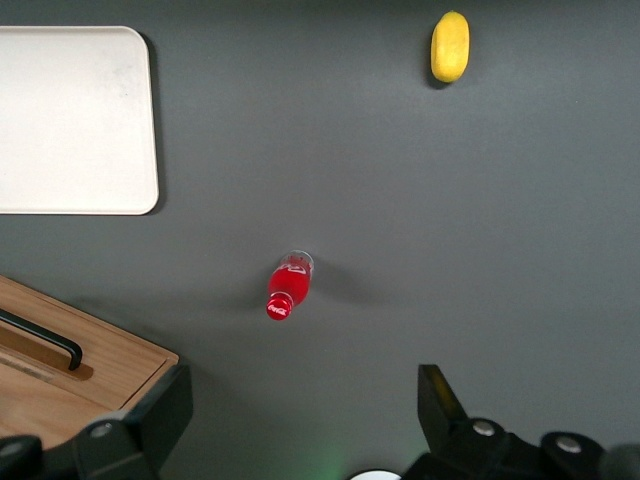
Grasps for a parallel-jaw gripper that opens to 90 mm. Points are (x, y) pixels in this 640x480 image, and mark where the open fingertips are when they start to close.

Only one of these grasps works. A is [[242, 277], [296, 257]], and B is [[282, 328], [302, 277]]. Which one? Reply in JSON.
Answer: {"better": "B", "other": "misses"}

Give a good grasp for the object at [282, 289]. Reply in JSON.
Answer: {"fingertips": [[257, 287], [311, 298]]}

